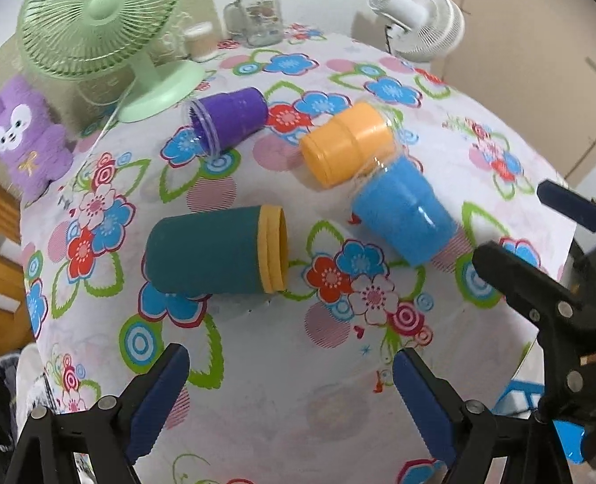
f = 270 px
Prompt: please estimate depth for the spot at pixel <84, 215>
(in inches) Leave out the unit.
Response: 11.0

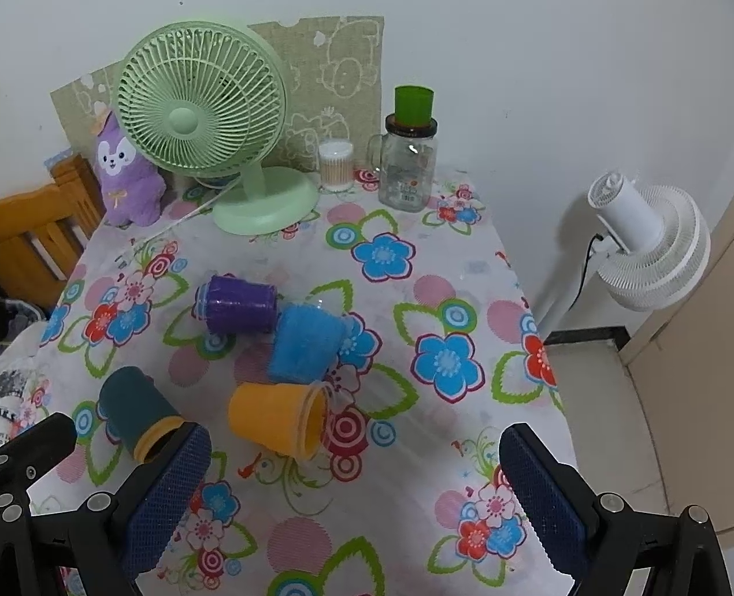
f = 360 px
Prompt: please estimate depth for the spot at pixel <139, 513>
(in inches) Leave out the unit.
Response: 2.3

